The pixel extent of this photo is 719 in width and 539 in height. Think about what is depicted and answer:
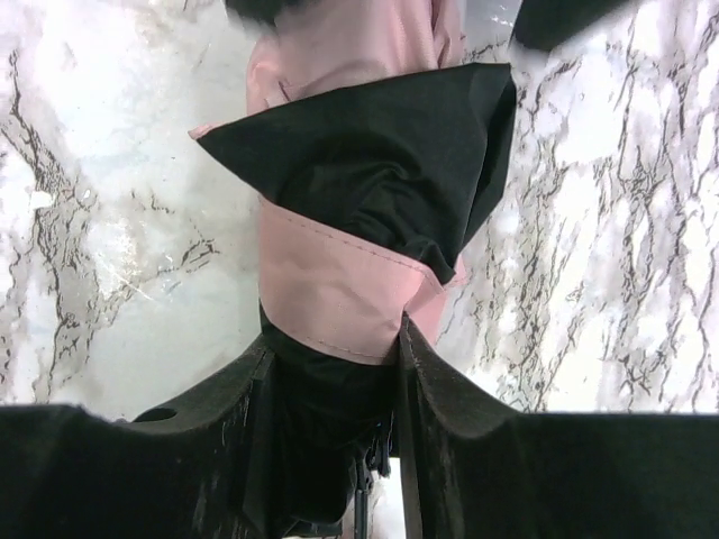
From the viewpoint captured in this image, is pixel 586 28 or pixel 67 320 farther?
pixel 67 320

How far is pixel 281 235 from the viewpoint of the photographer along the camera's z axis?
0.357ft

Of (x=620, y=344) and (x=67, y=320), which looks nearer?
(x=67, y=320)

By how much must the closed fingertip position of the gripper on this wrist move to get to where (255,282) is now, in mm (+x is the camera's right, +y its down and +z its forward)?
(-32, -16, 9)

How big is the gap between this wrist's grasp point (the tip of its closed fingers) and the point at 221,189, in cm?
6.4

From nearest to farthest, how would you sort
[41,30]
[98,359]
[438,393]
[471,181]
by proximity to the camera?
1. [438,393]
2. [471,181]
3. [41,30]
4. [98,359]

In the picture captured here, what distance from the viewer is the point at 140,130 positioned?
5.60 inches

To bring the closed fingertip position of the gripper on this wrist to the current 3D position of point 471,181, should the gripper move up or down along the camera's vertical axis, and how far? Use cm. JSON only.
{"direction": "up", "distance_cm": 4.2}

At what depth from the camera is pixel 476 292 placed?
17.7 centimetres

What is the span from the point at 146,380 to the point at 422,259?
11.0cm

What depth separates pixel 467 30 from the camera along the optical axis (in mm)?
157

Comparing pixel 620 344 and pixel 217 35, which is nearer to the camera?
pixel 217 35

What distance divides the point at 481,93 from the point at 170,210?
0.346ft

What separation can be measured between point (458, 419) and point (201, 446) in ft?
0.127

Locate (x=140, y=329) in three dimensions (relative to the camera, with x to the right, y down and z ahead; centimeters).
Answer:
(-7.7, 2.0, 15.3)

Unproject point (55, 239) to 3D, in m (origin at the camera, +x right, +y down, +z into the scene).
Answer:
(-0.100, -0.010, 0.143)

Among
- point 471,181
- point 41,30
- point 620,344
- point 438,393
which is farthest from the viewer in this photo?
point 620,344

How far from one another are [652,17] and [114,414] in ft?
0.830

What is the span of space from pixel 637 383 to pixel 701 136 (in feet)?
0.365

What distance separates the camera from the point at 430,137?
99 mm

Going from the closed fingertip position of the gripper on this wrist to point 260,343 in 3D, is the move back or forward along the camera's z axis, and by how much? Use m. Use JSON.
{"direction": "back", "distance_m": 0.029}

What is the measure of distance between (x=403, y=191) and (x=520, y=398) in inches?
5.01

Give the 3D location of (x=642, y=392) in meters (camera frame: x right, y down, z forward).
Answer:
(0.130, 0.056, 0.203)

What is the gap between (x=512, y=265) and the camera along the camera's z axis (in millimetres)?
178

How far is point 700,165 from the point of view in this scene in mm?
187

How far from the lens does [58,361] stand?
15.0 centimetres

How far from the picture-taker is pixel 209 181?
149mm
